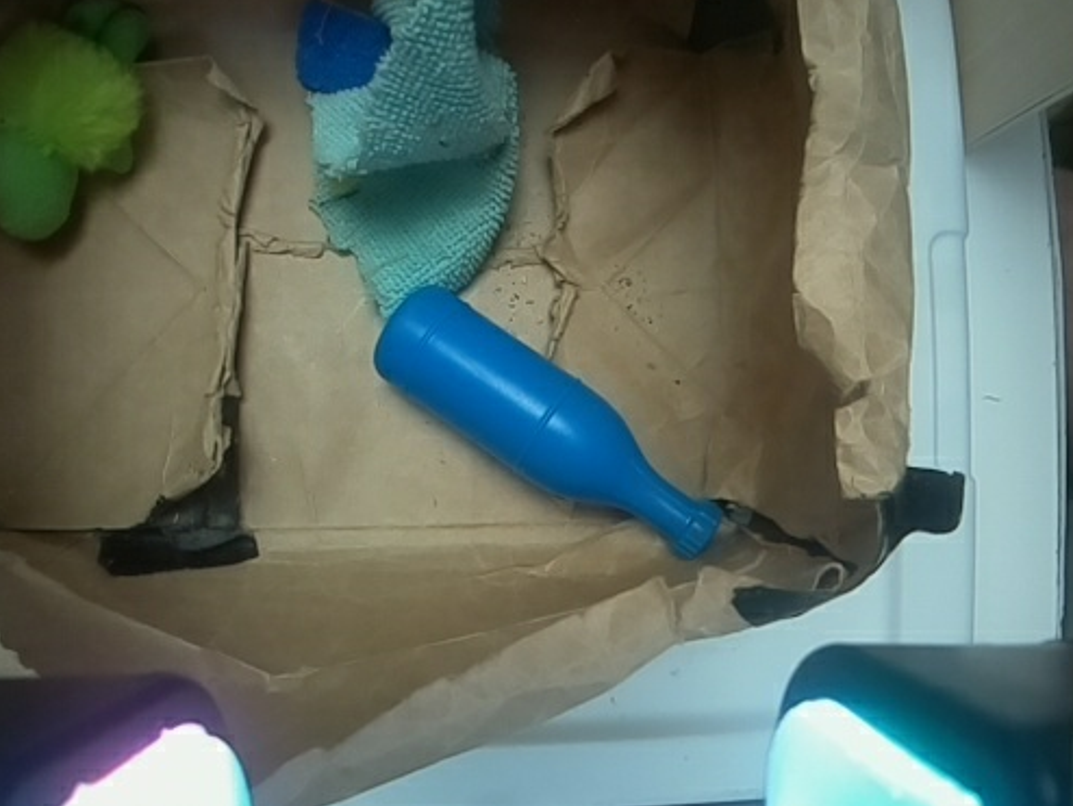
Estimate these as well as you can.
Operator: I need the blue bottle at the green plush toy. Do I move it left or right in the picture? Answer in JSON.
Robot: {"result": "left"}
Operator: Compared with the green plush toy, is the teal cloth located at (413, 146) further right or left in the photo? Answer in JSON.
Robot: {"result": "right"}
Operator: Does the width of the blue bottle fall short of 70 mm? Answer in JSON.
Robot: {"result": true}
